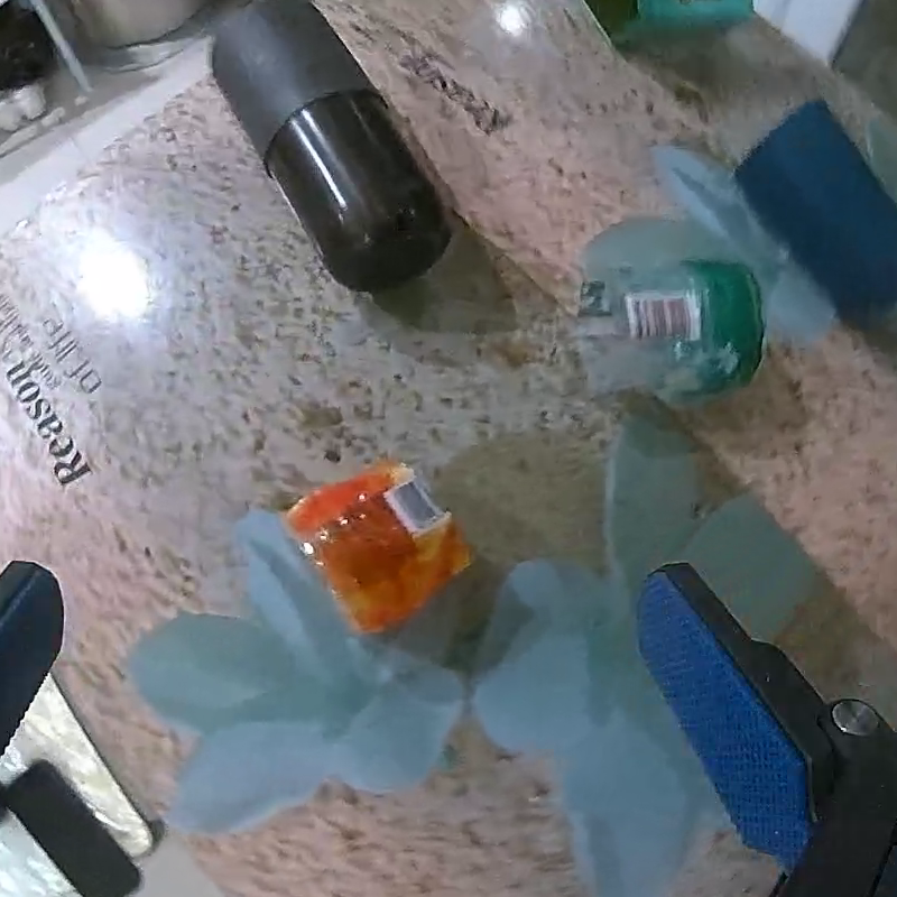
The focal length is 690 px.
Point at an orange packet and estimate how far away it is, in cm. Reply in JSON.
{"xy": [387, 549], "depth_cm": 25.5}
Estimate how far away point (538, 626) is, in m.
0.293
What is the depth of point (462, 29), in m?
0.430
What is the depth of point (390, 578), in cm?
25.3
